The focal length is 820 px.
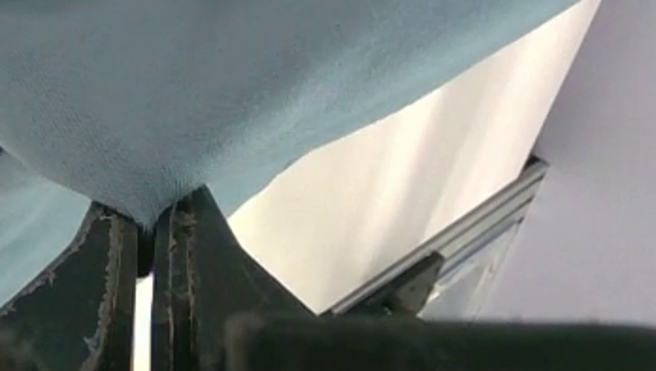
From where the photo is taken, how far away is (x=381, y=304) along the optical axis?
0.694 m

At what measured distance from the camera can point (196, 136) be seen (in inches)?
5.67

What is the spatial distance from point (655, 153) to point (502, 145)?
0.190m

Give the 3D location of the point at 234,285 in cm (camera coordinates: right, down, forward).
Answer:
(-1.1, 1.1, 9.2)

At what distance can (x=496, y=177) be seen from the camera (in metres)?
0.789

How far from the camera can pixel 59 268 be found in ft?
0.307

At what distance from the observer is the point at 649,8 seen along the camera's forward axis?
798mm

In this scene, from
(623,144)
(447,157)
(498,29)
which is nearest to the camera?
(498,29)

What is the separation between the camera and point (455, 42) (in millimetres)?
212

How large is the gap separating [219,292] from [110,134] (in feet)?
0.195

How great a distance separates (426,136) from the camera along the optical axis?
59.0 centimetres

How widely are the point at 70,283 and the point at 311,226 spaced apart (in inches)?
17.05

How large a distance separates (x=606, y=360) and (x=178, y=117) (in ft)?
0.389

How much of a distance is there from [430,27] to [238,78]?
60 millimetres

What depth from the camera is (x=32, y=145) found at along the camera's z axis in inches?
5.60

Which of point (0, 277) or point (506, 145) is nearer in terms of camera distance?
point (0, 277)

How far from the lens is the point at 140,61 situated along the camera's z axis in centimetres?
16.5

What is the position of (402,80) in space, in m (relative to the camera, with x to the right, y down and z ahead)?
(0.017, -0.026, 0.202)

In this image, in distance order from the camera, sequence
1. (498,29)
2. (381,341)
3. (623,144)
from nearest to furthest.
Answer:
(381,341) < (498,29) < (623,144)

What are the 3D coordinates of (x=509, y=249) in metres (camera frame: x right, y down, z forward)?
(0.198, 0.069, 0.983)

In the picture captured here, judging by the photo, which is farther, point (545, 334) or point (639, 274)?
point (639, 274)

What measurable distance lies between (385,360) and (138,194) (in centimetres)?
9.6

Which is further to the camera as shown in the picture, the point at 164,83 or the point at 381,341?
the point at 164,83
